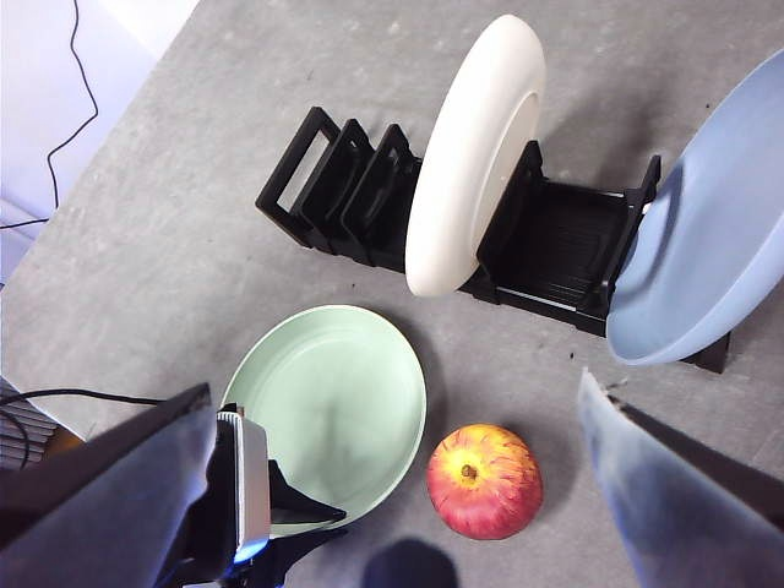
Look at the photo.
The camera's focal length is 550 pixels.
Estimate the vertical offset, in the gripper frame, from the end-effector axis to the cream-white plate at (472, 153). In metres, please.
up 0.033 m
The blue plate at (711, 221) within 0.2 m of the fingers' ends? Return a boolean.
false
Exercise: find the lateral displacement from the fingertips to the rack at (564, 251). In metres, please.
right 0.132 m
Along the tool's pointing axis, how far past the tip is the green plate at (331, 398) (metres)?
0.298 m
Do you know how far the fingertips are from the apple at (484, 482) (metres)?
0.237 m
For alignment with the green plate at (331, 398), what lateral step should the arm take (metres)?
left 0.060 m
Does the cream-white plate at (472, 153) lie on the left-hand or right-hand side of the gripper?
right
